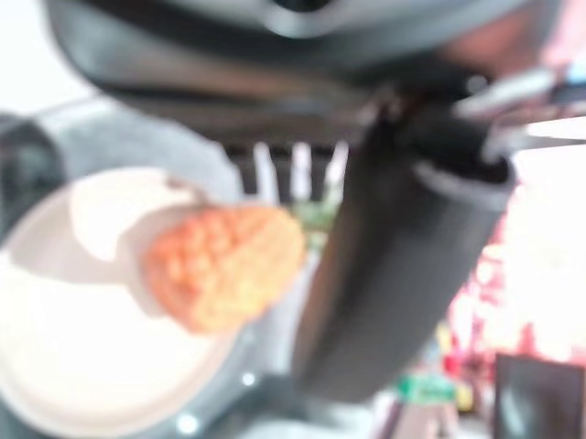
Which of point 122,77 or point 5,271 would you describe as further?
point 5,271

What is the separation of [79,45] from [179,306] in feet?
0.515

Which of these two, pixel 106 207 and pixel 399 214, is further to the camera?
pixel 106 207

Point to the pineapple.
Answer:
[224,266]

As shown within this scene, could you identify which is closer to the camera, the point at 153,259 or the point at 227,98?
the point at 227,98

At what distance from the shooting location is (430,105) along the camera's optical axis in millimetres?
50

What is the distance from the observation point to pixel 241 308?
18.3 centimetres

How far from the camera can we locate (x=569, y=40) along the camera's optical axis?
4.0cm

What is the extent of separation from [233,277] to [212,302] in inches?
0.76

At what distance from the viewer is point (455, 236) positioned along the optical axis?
1.95 inches

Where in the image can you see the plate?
(81, 366)

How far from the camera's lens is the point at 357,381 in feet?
0.252

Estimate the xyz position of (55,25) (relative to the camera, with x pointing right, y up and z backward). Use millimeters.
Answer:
(-37, 30, -39)

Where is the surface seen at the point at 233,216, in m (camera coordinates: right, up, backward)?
(-0.050, 0.009, -0.189)

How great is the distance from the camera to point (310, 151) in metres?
0.123

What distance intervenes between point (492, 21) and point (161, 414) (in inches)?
9.56

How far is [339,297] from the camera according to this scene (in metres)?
0.067

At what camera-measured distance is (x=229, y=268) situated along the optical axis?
0.584ft

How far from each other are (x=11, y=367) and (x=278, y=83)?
0.599 ft
